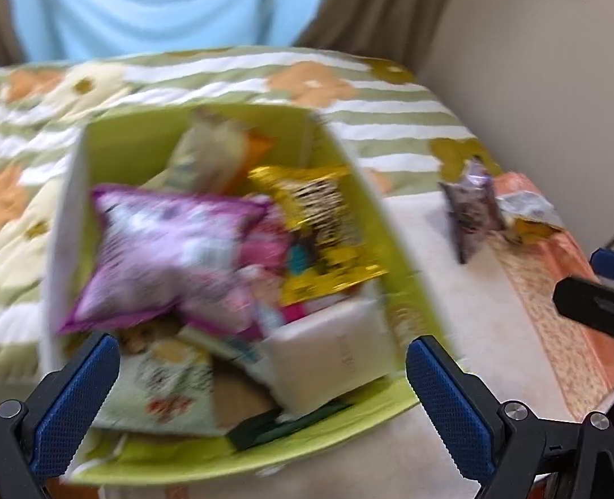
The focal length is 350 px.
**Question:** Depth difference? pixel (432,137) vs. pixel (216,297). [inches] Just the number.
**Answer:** 30.0

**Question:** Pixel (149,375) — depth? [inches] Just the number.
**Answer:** 8.0

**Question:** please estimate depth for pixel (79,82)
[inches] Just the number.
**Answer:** 30.2

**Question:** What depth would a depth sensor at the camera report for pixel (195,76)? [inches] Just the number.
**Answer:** 36.4

